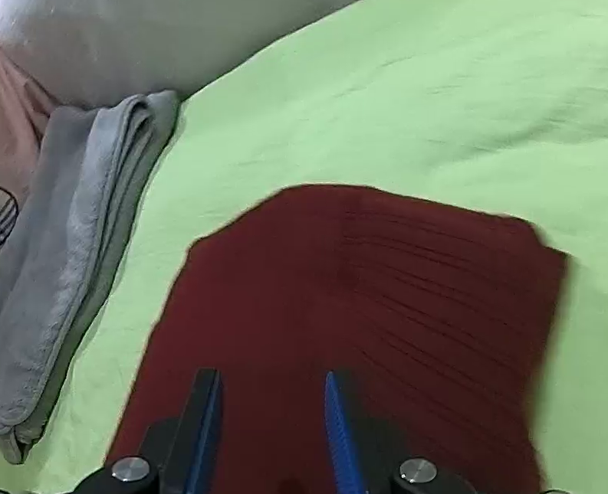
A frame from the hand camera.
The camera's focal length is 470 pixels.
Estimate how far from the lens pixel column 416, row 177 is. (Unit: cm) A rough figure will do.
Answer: 29 centimetres, roughly.
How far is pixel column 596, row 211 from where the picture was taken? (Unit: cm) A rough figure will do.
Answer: Somewhere near 21 centimetres.
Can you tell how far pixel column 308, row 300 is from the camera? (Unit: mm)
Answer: The camera is 217 millimetres from pixel column 308, row 300.
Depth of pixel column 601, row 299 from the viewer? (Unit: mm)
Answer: 186 millimetres, roughly.
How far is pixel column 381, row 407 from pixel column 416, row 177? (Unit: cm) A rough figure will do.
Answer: The distance is about 17 centimetres.
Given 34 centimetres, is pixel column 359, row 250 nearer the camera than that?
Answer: Yes.
